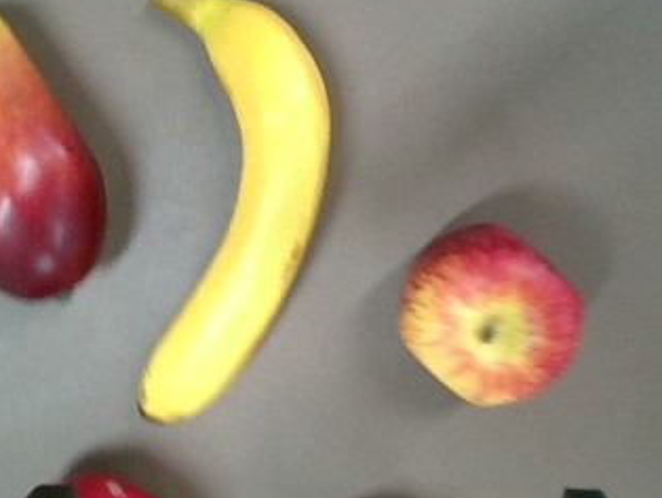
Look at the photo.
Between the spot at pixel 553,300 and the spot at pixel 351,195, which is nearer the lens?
The spot at pixel 553,300.

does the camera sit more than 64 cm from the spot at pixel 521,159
Nope.

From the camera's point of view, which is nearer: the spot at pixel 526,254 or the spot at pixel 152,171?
The spot at pixel 526,254.

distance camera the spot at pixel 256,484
39.5 cm.

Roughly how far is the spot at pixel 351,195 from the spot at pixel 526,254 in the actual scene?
9.2 cm.

